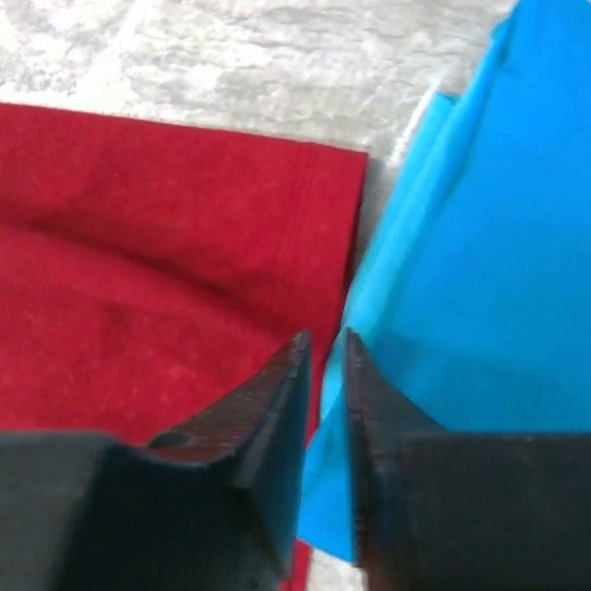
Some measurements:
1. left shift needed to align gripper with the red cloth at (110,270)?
Yes
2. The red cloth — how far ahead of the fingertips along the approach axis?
Approx. 4.9 centimeters
